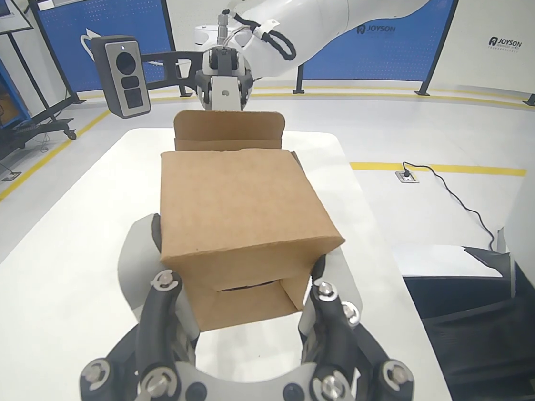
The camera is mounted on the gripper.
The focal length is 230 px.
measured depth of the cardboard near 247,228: 3.9 inches.
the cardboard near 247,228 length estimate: 5.9 inches.
